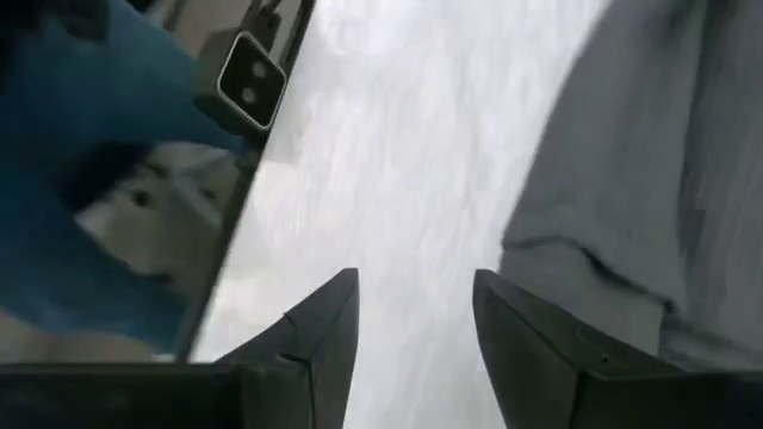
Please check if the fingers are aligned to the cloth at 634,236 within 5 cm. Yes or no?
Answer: No.
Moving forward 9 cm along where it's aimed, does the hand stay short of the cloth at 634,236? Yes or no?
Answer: No.
